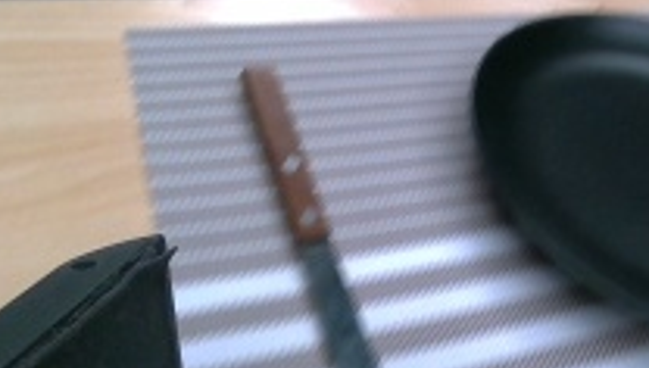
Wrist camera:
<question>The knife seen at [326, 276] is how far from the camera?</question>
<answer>26.0 cm</answer>
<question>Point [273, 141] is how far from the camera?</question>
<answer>29.8 cm</answer>
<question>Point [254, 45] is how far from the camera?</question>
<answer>35.5 cm</answer>
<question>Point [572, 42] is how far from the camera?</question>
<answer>35.1 cm</answer>
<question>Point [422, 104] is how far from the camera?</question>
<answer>33.7 cm</answer>
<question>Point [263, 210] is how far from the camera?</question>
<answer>28.2 cm</answer>
